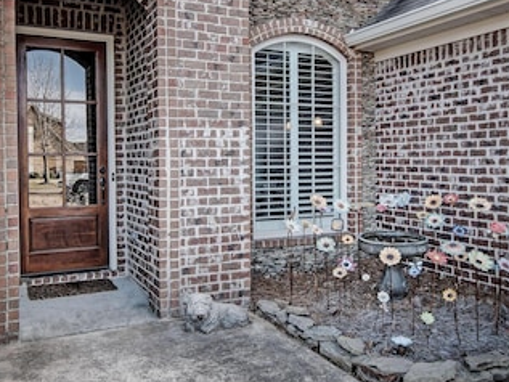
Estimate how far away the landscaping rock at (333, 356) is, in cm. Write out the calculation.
Edges: (318, 342), (352, 366)
True size ≈ 27.5 cm
Apparent size = √((352 − 318)² + (366 − 342)²) = 42 px
Focal length ≈ 480 px
Distance from the camera = focal length × true size ÷ apparent size = 480 × 27.5 ÷ 42 = 314.3 cm
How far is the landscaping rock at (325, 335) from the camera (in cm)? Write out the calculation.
Edges: (304, 336), (340, 331)
True size ≈ 25.6 cm
Apparent size = √((340 − 304)² + (336 − 331)²) = 36 px
Distance from the camera = focal length × true size ÷ apparent size = 480 × 25.6 ÷ 36 = 341.3 cm
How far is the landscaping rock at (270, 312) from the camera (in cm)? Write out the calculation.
Edges: (258, 300), (286, 321)
True size ≈ 29.1 cm
Apparent size = √((286 − 258)² + (321 − 300)²) = 35 px
Distance from the camera = focal length × true size ÷ apparent size = 480 × 29.1 ÷ 35 = 399.1 cm
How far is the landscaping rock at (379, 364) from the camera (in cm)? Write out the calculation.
Edges: (353, 362), (413, 364)
True size ≈ 36.5 cm
Apparent size = √((413 − 353)² + (364 − 362)²) = 60 px
Distance from the camera = focal length × true size ÷ apparent size = 480 × 36.5 ÷ 60 = 292.0 cm
